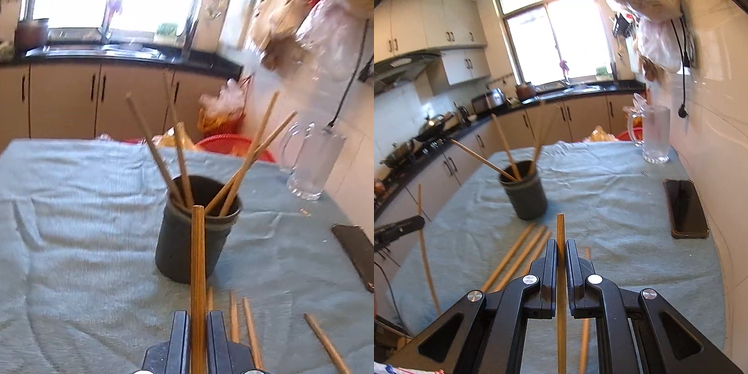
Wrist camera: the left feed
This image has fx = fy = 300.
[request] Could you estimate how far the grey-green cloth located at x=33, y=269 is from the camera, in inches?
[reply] 11.6in.
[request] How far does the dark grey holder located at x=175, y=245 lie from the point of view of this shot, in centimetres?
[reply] 30.5cm.
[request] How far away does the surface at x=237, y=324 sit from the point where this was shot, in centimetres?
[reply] 29.0cm.
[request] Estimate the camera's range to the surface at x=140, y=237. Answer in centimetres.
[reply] 38.0cm.
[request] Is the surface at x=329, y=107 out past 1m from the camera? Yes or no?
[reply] No.
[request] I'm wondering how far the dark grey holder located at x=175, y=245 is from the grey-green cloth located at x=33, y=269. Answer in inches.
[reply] 6.5in.
